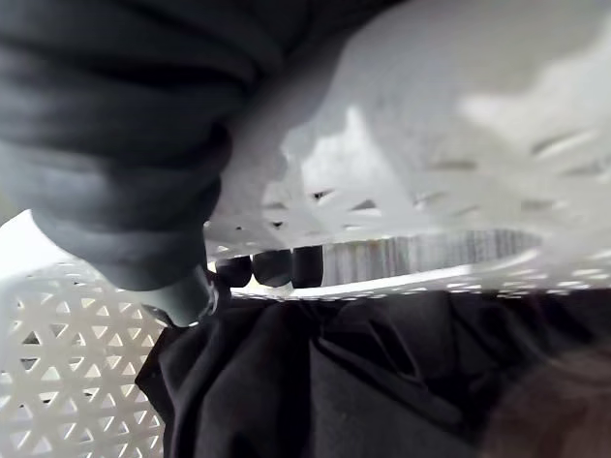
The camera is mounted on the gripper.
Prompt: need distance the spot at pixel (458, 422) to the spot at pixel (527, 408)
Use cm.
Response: 4.1 cm.

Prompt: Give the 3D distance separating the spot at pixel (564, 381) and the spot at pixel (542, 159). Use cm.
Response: 17.6 cm.

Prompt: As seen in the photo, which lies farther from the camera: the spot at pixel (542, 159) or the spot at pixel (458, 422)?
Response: The spot at pixel (458, 422).

